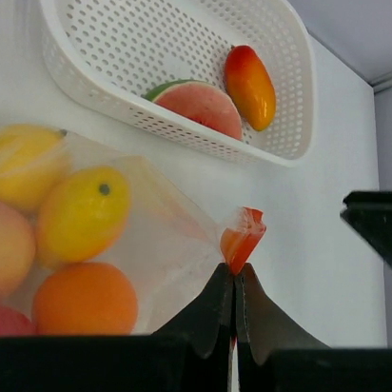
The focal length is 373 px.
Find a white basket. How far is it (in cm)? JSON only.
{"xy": [113, 53], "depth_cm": 40.0}
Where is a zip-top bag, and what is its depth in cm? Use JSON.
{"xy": [161, 239], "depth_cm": 40.1}
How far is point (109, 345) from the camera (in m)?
0.034
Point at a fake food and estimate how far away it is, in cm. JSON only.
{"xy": [83, 213], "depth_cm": 27.8}
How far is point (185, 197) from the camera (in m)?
0.444
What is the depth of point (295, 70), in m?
0.534
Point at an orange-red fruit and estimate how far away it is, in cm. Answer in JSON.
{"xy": [250, 84], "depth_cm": 48.0}
